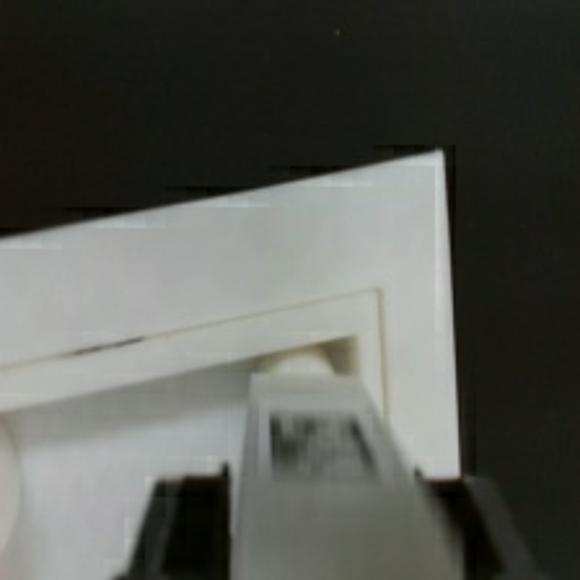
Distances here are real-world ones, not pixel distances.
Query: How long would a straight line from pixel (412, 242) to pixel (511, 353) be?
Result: 6.1 cm.
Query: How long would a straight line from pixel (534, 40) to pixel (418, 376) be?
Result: 8.4 cm.
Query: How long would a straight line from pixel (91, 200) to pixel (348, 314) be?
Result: 9.1 cm.
